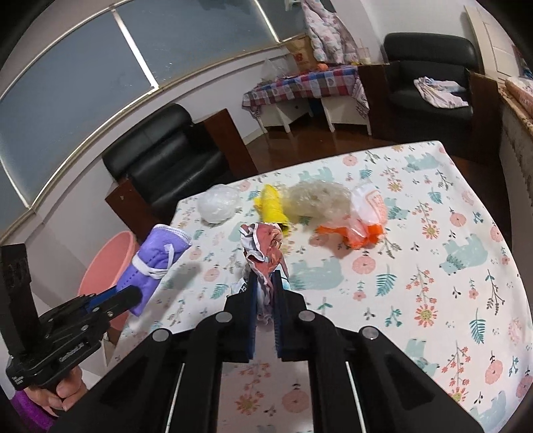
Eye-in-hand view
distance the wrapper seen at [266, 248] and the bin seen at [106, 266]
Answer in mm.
504 millimetres
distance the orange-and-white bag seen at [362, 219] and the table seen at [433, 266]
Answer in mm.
86 millimetres
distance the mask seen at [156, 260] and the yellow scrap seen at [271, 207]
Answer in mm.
149 millimetres
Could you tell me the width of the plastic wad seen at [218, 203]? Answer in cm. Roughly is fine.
I'd say 7 centimetres.
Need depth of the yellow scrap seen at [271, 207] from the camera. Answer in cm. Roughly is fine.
25 centimetres from the camera.
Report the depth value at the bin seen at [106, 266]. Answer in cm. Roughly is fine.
The bin seen at [106, 266] sits about 41 centimetres away.
